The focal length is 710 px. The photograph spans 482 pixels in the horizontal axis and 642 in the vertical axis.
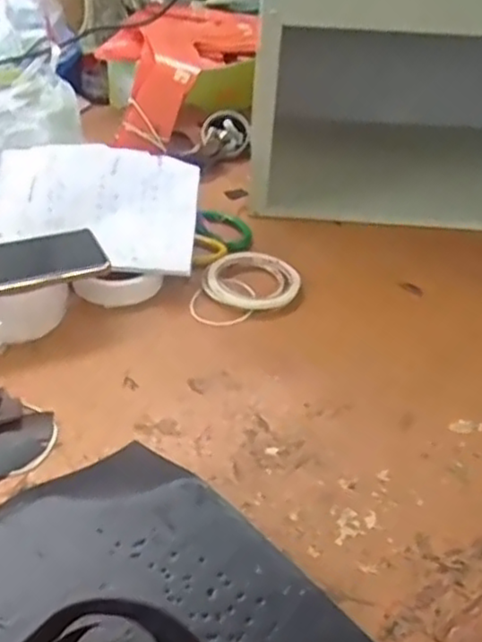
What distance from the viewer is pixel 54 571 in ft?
1.461

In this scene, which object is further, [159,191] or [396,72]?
[396,72]

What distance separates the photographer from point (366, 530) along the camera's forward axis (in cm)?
51.0

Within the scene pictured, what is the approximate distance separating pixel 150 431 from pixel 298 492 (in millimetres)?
129

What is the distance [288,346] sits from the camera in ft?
2.184

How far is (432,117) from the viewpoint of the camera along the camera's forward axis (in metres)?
1.080

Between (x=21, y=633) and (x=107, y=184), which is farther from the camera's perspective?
(x=107, y=184)

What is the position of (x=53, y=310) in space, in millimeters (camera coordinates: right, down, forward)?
(-175, -10, 656)

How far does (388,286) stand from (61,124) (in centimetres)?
41.2

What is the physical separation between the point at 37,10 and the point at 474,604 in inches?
42.52

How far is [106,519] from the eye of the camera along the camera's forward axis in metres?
0.479

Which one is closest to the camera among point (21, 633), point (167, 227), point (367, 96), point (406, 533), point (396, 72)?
point (21, 633)

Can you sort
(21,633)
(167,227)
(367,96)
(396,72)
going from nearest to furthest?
(21,633)
(167,227)
(396,72)
(367,96)

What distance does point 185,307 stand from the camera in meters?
0.707

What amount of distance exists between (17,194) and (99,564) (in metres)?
0.428

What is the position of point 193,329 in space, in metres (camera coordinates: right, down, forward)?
(-0.046, 0.008, 0.681)

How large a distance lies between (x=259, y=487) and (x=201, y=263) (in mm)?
307

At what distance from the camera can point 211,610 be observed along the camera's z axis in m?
0.429

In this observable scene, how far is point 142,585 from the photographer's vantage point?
1.444 ft

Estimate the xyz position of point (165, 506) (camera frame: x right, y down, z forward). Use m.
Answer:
(-0.052, 0.128, 0.485)

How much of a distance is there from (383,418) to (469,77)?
1.634 ft

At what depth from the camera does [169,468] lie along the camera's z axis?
53.0cm
